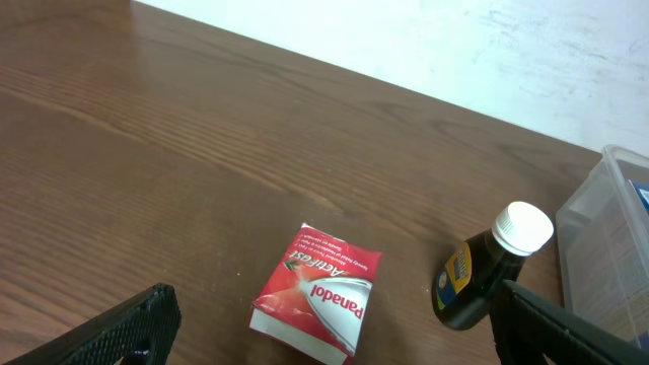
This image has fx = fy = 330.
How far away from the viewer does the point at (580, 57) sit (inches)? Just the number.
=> 19.4
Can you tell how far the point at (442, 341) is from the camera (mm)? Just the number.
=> 254
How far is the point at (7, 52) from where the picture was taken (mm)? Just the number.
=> 415
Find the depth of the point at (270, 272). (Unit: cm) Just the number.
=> 26.7
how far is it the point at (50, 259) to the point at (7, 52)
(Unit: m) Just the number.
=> 0.351
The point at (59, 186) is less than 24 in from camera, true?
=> yes
